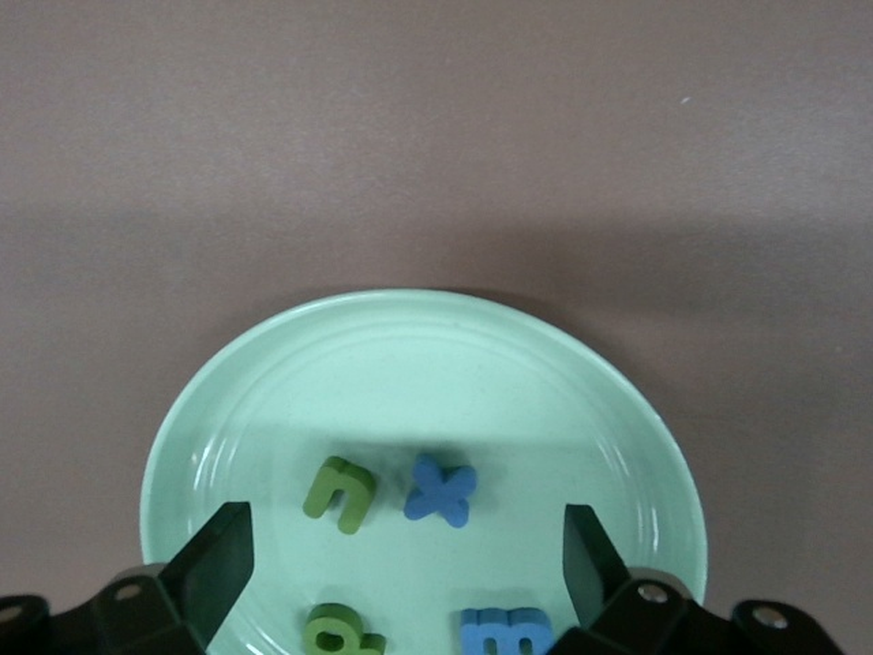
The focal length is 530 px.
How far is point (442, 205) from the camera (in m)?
0.182
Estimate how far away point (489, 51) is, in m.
0.170
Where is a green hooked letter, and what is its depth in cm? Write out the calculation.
Pixel: (358, 494)
Opposite edges: (312, 482), (368, 507)
Apparent span = √((368 - 312)² + (507 - 482)²) = 61 px
True span ≈ 2.3 cm
Depth = focal length × true span / apparent span = 530 × 2.3 / 61 = 20.0 cm
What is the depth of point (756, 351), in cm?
18.5
